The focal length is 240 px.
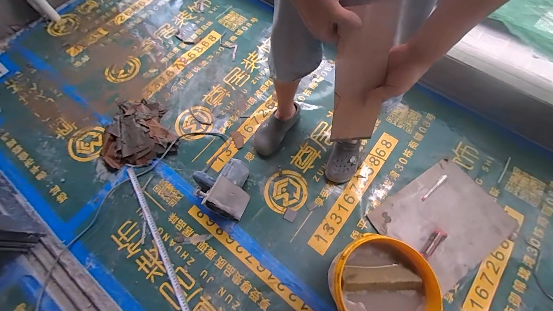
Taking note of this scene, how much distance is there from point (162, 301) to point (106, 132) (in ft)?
2.173

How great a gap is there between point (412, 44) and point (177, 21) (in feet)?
4.149

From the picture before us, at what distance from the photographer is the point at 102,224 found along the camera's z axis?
2.903 feet

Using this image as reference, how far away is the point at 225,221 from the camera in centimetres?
88.0

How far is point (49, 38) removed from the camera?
4.037ft

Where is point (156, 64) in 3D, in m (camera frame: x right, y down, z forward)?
(-0.578, -0.438, 1.174)

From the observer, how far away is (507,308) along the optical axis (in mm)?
761

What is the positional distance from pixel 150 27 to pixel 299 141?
3.313ft

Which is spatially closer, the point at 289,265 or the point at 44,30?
the point at 289,265

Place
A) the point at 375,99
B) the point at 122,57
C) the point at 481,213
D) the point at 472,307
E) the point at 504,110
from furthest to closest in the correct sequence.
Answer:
1. the point at 122,57
2. the point at 504,110
3. the point at 481,213
4. the point at 472,307
5. the point at 375,99

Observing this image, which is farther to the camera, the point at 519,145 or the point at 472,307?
the point at 519,145

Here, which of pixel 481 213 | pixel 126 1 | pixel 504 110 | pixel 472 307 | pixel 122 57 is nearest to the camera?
pixel 472 307

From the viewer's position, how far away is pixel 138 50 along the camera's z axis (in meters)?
1.225

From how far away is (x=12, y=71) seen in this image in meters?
1.163

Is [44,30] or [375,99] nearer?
[375,99]

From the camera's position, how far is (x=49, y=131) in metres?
1.018

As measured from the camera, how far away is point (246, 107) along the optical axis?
1073 millimetres

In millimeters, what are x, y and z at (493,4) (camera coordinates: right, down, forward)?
(298, -208, 335)

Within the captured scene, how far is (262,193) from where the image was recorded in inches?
36.17

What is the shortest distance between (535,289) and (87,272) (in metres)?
1.458

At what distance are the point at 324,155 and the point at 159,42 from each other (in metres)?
1.006

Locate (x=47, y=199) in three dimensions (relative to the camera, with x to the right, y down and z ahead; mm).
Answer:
(-845, 162, 899)

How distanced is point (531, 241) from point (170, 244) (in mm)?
1226
